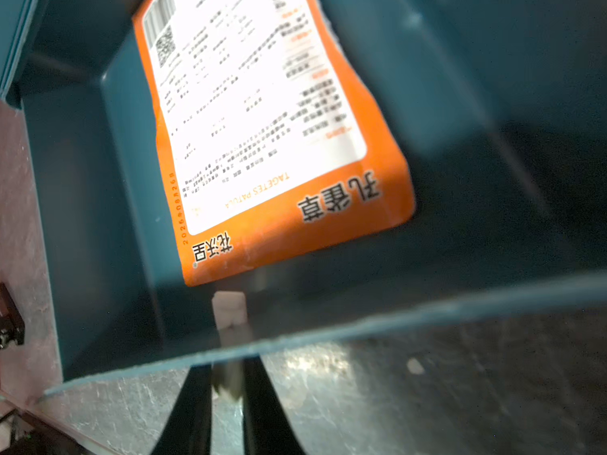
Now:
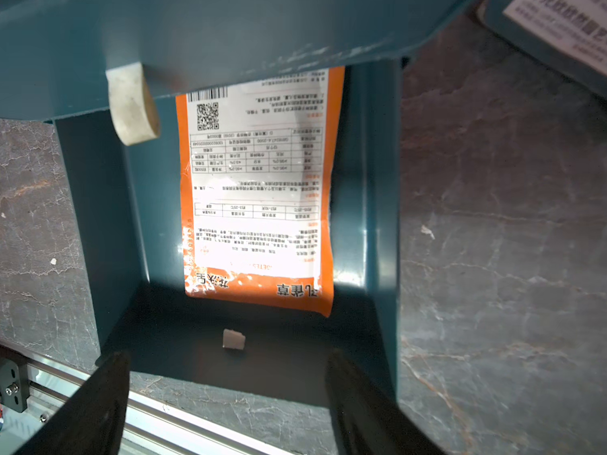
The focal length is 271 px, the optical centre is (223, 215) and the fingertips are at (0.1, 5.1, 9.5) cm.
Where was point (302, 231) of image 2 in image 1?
[305, 92]
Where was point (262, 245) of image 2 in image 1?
[257, 152]
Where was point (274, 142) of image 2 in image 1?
[232, 12]
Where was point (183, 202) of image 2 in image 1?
[162, 159]
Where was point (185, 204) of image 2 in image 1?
[165, 160]
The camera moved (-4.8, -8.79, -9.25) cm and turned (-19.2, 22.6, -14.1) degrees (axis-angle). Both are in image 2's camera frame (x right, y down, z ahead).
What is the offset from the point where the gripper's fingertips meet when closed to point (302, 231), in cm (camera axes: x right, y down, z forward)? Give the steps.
Match in image 1: (305, 92)
Lens distortion: small
Corrected for the turn = (305, 92) rotated by (19.2, -22.6, 14.1) degrees = (246, -11)
Parallax in y = -11 - 231 = -242 px
Pixels from centre = -11 - 215 = -226 px
Depth = (focal length * move down - pixels from centre * move ahead) / parallax = (271 * (-8.79) - (-226) * (-9.25)) / (-242) = (-2382.09 - 2090.5) / (-242) = -4472.59 / (-242) = 18.5 cm
Right of the camera = (x - centre x) * depth / focal length = (302 - 223) * 18.5 / 271 = 5.4 cm
Down from the camera = (y - centre y) * depth / focal length = (231 - 215) * 18.5 / 271 = 1.1 cm
From the fingertips = (right, down, depth) - fingertips = (5.4, 1.1, 18.5) - (0.1, 5.1, 9.5) = (5.3, -4.0, 9.0) cm
Would the fingertips close on that exact spot? no
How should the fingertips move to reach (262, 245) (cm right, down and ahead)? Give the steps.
Match in image 1: (257, 152)
Lens distortion: small
Corrected for the turn = (257, 152) rotated by (19.2, -22.6, 14.1) degrees = (175, 40)
Parallax in y = 40 - 245 = -205 px
Pixels from centre = 40 - 215 = -175 px
Depth = (focal length * move down - pixels from centre * move ahead) / parallax = (271 * (-8.79) - (-175) * (-9.25)) / (-205) = (-2382.09 - 1618.75) / (-205) = -4000.84 / (-205) = 19.5 cm
Right of the camera ≈ 2.8 cm
Down from the camera ≈ 2.0 cm
From the fingertips = (right, down, depth) - fingertips = (2.8, 2.0, 19.5) - (0.1, 5.1, 9.5) = (2.7, -3.1, 10.0) cm
Would the fingertips close on that exact spot? no
